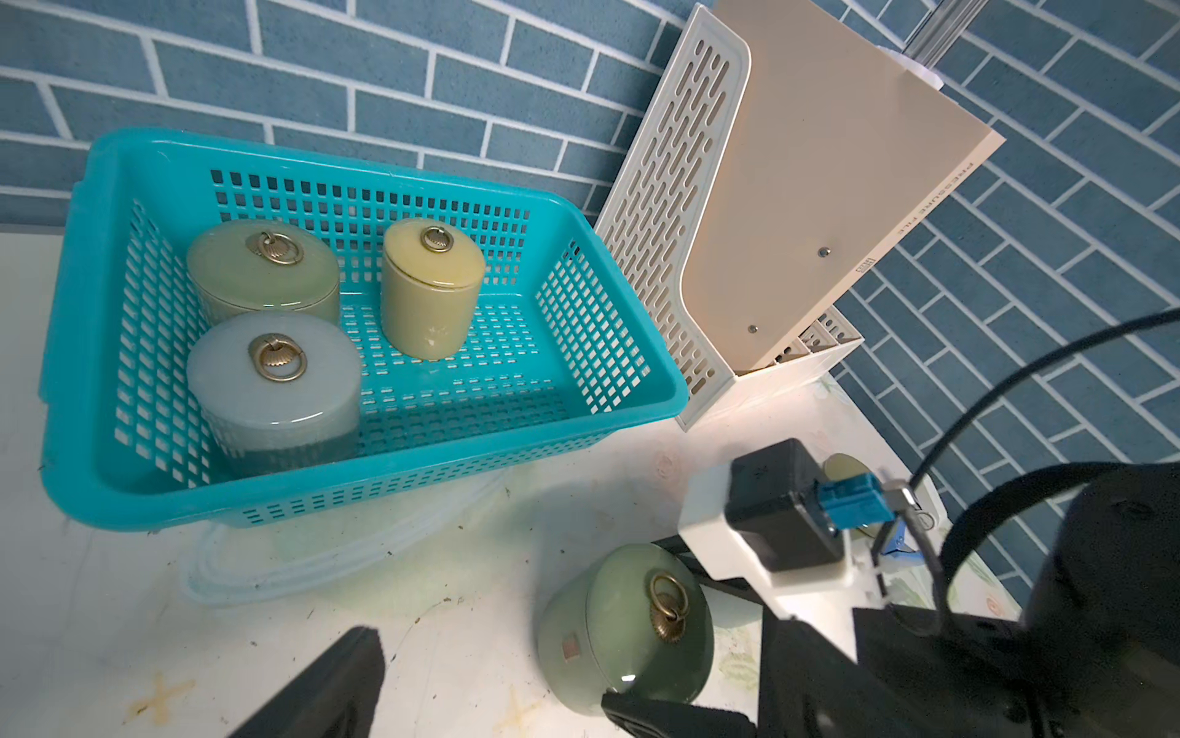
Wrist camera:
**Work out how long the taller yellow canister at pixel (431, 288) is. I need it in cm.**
11.3 cm

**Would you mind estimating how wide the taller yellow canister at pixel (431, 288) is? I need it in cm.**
7.6 cm

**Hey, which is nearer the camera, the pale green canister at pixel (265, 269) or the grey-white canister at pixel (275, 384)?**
the grey-white canister

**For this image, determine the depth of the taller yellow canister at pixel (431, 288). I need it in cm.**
31.8 cm

